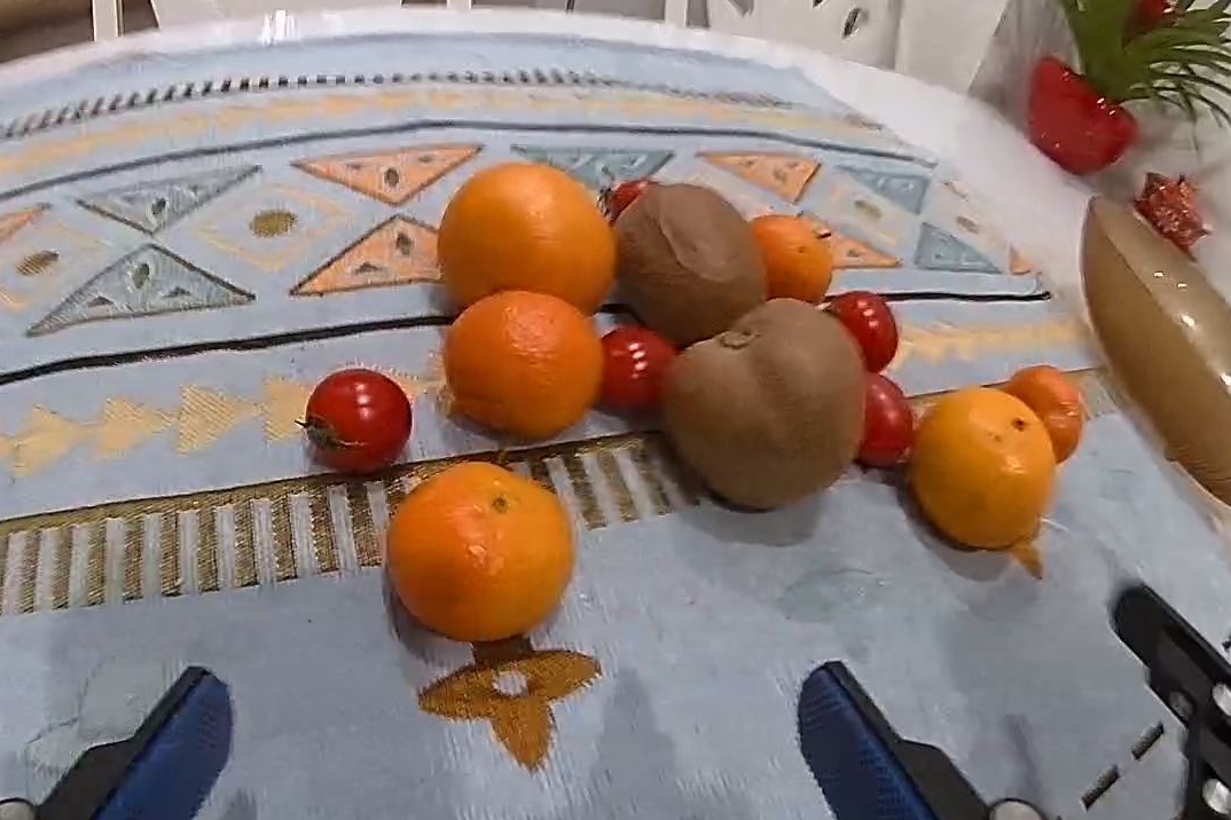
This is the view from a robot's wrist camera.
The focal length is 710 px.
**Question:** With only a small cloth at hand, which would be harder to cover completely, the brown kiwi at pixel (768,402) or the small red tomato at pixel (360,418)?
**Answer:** the brown kiwi

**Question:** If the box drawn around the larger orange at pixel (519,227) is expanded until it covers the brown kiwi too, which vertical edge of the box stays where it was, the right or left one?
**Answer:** left

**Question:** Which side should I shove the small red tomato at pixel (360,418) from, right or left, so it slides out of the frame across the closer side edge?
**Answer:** right

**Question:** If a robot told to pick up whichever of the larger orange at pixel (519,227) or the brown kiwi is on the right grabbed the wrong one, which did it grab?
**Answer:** the larger orange

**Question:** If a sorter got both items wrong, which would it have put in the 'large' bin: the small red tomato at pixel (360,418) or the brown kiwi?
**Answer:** the small red tomato

